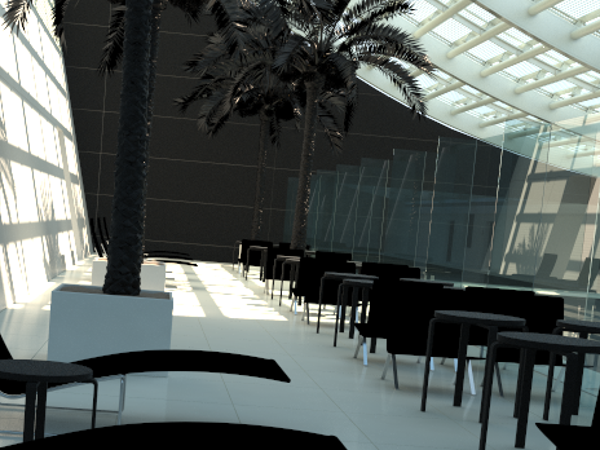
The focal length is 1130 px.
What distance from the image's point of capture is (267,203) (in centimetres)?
3460

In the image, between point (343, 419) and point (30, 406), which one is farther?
point (343, 419)

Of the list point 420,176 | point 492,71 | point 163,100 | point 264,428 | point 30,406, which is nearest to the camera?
point 264,428

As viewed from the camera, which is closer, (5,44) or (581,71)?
(5,44)

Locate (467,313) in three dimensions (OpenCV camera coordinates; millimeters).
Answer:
(1291, 694, 8801)

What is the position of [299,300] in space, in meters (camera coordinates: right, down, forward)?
(-0.02, 1.27, 18.86)

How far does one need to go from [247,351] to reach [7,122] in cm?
733

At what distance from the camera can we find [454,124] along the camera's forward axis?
114 ft

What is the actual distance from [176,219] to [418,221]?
17090mm

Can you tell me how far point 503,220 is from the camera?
1244 cm

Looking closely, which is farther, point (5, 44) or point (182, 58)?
point (182, 58)

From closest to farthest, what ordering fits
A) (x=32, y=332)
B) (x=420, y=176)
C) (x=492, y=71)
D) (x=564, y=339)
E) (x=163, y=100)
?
(x=564, y=339) → (x=32, y=332) → (x=420, y=176) → (x=492, y=71) → (x=163, y=100)

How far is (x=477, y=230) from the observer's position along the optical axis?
48.6 ft

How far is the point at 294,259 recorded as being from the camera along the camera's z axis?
772 inches

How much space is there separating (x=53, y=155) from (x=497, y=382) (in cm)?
1599

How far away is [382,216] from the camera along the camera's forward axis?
20.9 metres

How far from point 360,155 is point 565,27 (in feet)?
42.4

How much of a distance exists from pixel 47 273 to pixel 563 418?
14155 millimetres

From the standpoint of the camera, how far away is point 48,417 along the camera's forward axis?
23.0 ft

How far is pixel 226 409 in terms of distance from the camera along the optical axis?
7.92 meters

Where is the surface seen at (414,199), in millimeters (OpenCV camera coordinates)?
(1792, -373, 18111)

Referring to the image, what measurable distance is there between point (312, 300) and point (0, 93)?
577 cm

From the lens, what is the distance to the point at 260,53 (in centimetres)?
2101
